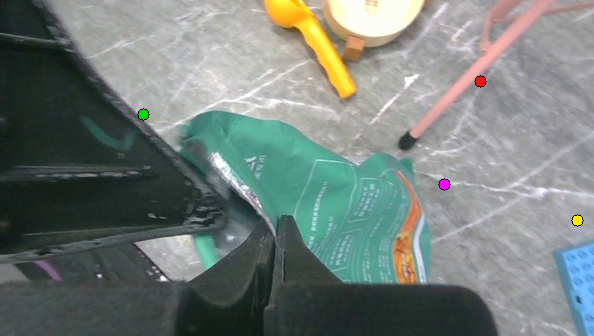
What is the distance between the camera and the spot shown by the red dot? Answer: around 498 mm
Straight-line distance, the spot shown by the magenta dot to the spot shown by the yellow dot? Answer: around 189 mm
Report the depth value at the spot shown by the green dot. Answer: around 480 mm
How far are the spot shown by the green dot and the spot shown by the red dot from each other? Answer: around 464 mm
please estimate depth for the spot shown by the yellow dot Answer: around 486 mm
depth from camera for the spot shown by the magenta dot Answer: around 484 mm
